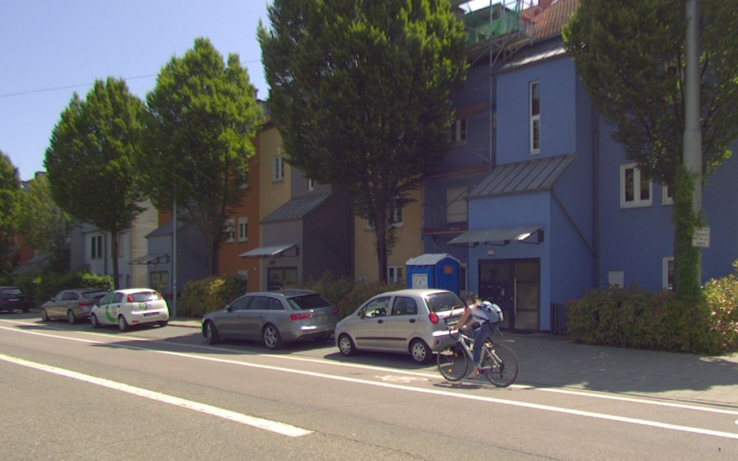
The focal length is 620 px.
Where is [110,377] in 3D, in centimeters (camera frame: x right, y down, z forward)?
(-405, 227, 1008)

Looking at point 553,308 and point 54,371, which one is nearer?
point 54,371

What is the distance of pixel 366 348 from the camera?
45.9 ft

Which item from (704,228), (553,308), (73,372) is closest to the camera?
(73,372)

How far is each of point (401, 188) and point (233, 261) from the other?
48.0 feet

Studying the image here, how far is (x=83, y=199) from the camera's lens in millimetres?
35124

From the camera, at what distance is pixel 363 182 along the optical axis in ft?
68.0

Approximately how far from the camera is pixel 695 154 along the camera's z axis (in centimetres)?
1279

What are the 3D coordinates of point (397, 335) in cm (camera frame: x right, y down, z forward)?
(61, 219, 1312)

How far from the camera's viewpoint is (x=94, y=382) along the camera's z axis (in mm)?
9388

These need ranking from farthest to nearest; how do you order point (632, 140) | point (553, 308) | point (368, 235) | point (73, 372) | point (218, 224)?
point (218, 224) → point (368, 235) → point (632, 140) → point (553, 308) → point (73, 372)

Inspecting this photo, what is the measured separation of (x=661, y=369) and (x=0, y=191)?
51.3m

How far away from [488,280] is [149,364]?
10.2m

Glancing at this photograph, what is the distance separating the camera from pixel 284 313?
16.1 metres

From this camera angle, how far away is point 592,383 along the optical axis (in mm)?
10117

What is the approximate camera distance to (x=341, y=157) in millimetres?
19386

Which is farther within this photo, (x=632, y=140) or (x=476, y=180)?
(x=476, y=180)

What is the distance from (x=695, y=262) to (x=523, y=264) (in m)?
5.28

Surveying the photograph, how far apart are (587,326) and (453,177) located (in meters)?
9.18

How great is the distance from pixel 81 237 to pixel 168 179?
23.2 metres

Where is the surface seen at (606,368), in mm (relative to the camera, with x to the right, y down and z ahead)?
(4514, 2537, 11283)

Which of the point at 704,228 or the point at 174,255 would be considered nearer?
the point at 704,228

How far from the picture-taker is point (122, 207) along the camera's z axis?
36825mm
